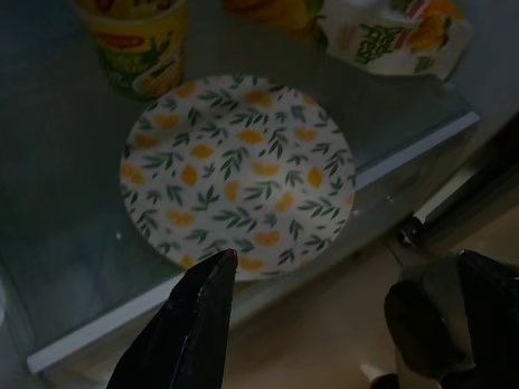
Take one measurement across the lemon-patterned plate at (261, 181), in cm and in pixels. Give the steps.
Physical size ≈ 14.1 cm
Edges: (125, 149), (351, 202)
Size in the image = √((351 − 125)² + (202 − 149)²) = 232 px
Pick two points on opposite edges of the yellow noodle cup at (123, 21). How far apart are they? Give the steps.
Physical size ≈ 4.9 cm
Edges: (84, 21), (187, 21)
Size in the image = 187 − 84 = 103 px
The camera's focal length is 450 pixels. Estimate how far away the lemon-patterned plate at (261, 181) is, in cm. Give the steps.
Distance = focal length × physical size / size in the image = 450 × 14.1 / 232 = 27.3 cm
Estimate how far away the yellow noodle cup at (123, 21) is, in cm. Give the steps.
Distance = focal length × physical size / size in the image = 450 × 4.9 / 103 = 21.4 cm
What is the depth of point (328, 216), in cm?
28.3
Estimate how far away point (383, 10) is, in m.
0.273
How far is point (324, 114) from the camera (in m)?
0.295
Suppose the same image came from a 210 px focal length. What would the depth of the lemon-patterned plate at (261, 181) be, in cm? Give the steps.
Distance = focal length × physical size / size in the image = 210 × 14.1 / 232 = 12.8 cm
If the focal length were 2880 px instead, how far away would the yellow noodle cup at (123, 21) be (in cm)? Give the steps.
Distance = focal length × physical size / size in the image = 2880 × 4.9 / 103 = 137.0 cm
